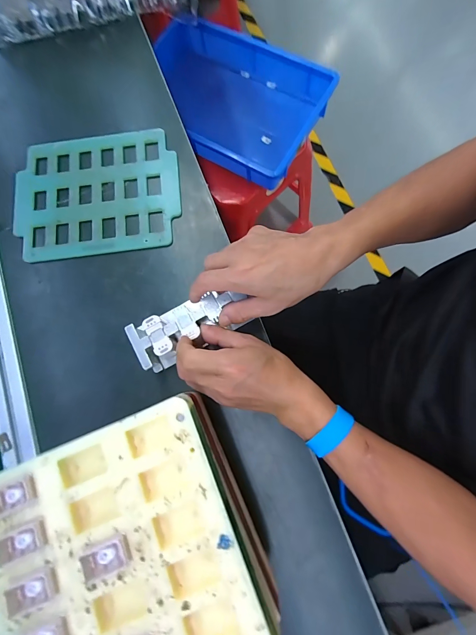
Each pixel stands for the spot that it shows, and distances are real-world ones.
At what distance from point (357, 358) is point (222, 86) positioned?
0.736 m

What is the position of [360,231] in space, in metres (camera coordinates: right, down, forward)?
(0.119, -0.084, 0.288)

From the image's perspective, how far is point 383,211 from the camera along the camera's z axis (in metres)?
0.297

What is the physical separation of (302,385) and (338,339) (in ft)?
0.506

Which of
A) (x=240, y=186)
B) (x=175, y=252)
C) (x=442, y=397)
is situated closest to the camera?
(x=442, y=397)

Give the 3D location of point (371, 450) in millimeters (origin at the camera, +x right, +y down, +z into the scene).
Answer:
(125, 124, 281)

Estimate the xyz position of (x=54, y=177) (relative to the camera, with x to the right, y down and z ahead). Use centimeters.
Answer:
(-26.0, -19.8, 42.4)

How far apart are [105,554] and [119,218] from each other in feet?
1.187

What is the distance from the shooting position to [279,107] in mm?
720

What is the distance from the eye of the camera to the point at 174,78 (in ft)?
2.327

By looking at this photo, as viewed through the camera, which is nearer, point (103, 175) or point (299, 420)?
point (299, 420)

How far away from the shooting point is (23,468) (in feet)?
0.762

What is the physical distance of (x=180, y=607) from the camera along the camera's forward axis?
0.207m

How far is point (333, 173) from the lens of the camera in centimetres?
122.6

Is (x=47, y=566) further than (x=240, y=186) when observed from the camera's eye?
No

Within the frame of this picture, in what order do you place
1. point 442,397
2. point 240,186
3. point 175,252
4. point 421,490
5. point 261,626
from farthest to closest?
point 240,186, point 175,252, point 442,397, point 421,490, point 261,626

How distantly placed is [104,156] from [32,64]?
10.78 inches

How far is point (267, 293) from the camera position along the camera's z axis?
0.289m

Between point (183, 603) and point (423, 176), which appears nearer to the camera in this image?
point (183, 603)

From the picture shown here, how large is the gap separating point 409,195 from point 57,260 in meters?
0.430

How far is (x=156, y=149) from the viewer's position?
1.377 feet

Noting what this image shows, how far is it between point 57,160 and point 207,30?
1.897ft

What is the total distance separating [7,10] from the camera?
0.445 metres
